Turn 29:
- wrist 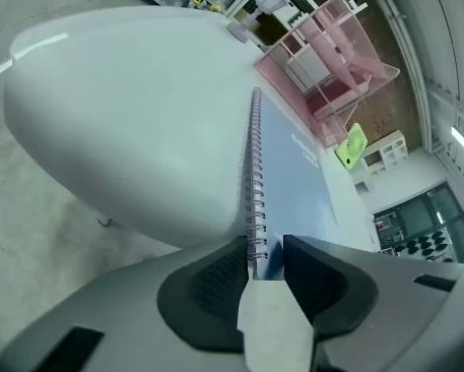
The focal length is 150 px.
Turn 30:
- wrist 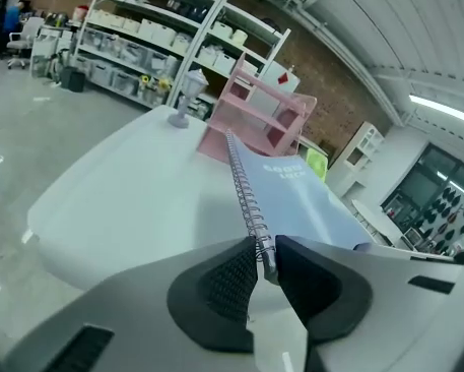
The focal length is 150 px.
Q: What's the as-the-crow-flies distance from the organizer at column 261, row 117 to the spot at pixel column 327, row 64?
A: Looks like 122.5 inches.
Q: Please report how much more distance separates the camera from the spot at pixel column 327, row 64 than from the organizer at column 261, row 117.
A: Depth difference is 62.9 inches.
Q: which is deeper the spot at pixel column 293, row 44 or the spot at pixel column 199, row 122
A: That would be the spot at pixel column 293, row 44.
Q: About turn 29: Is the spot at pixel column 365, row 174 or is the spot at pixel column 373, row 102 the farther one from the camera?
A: The spot at pixel column 365, row 174.
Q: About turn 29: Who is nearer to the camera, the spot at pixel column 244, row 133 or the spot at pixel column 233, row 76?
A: It's the spot at pixel column 244, row 133.
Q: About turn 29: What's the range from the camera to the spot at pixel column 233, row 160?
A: It's 5.2 inches away.
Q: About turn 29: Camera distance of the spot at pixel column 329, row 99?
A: It's 15.6 inches away.
